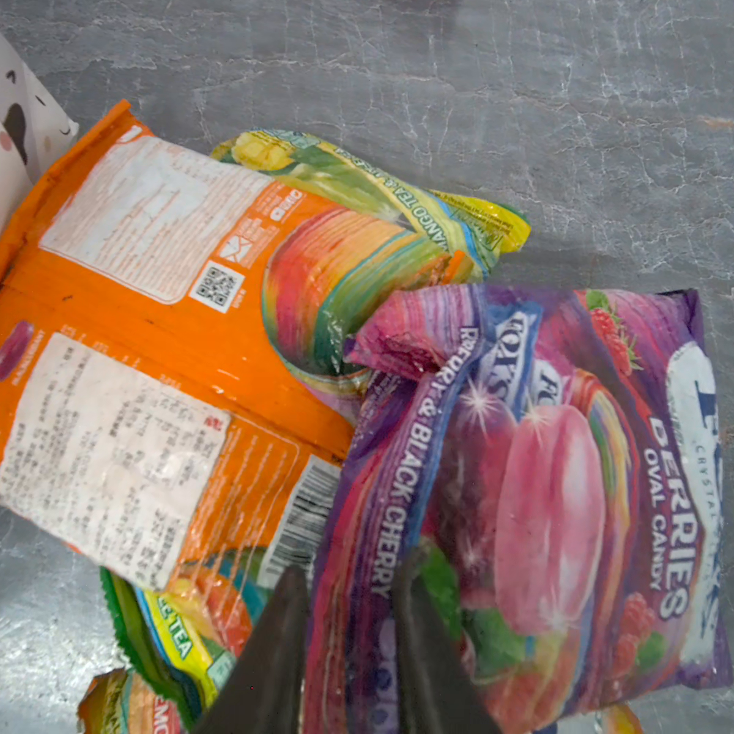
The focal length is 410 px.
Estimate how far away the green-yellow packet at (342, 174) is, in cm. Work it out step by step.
Real span: about 11.4 cm
Edges: (250, 131), (507, 252)
Span in the image = sqrt((507 - 250)^2 + (252 - 131)^2) = 284 px
Depth = focal length * real span / span in the image = 410 * 11.4 / 284 = 16.5 cm
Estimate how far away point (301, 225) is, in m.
0.129
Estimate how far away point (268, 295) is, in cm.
11.9
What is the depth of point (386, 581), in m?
0.081
